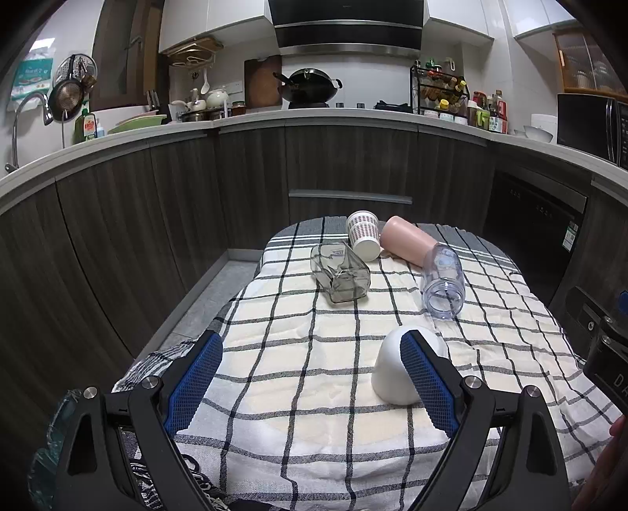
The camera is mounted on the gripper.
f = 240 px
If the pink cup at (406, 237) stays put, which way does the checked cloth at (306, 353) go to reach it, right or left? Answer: right
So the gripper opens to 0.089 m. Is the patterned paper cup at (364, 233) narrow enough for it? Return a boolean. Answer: true
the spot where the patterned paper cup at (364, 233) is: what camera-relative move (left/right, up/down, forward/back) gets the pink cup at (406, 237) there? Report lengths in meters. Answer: left 0.080 m / up 0.007 m / forward 0.014 m
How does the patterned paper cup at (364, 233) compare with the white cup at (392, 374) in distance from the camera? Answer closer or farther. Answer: farther
